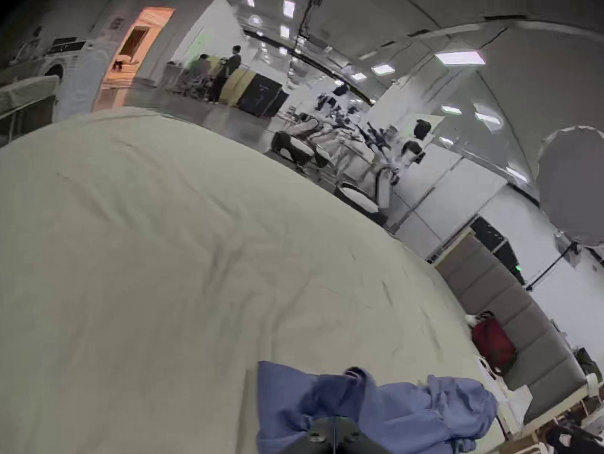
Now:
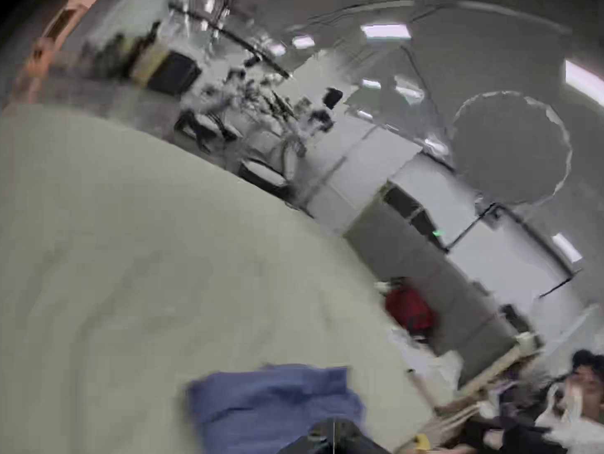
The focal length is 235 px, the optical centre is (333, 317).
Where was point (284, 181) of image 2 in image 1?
[376, 207]
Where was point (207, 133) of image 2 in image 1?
[302, 156]
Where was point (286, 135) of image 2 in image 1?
[380, 164]
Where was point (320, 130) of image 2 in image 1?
[413, 162]
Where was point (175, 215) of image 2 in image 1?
[316, 235]
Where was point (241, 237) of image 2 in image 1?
[366, 262]
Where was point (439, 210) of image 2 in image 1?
[520, 244]
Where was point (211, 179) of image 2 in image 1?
[330, 205]
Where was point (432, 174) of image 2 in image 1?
[517, 207]
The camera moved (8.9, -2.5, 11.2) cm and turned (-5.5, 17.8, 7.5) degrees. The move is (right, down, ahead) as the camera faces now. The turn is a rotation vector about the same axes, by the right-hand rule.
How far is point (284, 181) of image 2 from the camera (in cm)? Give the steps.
Match in image 1: (376, 207)
Lens distortion: too large to triangulate
Estimated depth ≈ 230.8 cm
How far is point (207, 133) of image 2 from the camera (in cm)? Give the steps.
Match in image 1: (302, 156)
Lens distortion: too large to triangulate
Estimated depth ≈ 233.3 cm
